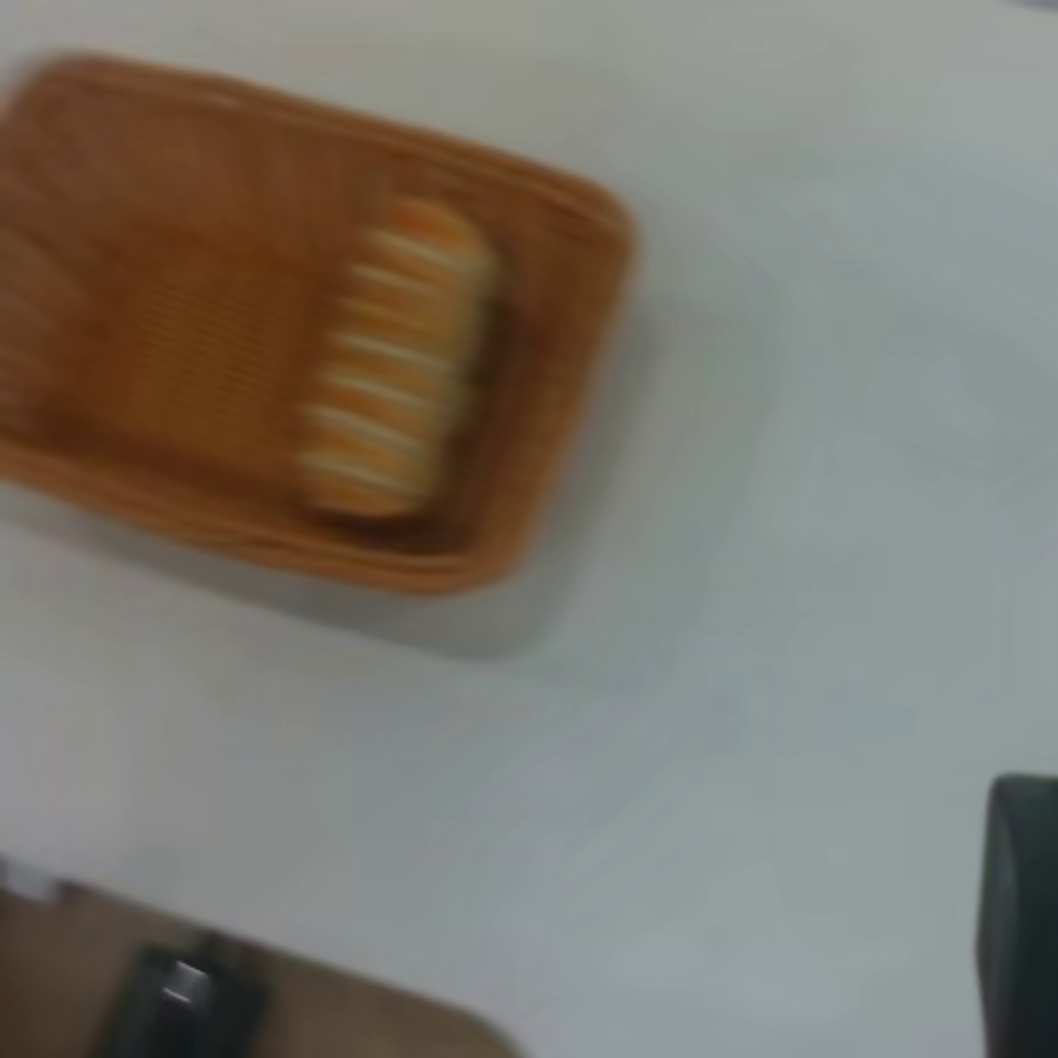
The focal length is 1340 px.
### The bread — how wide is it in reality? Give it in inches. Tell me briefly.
The bread: about 2.8 inches.

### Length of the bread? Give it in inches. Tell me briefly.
Around 5.6 inches long.

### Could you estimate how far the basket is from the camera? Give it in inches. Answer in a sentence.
The depth is 26.2 inches.

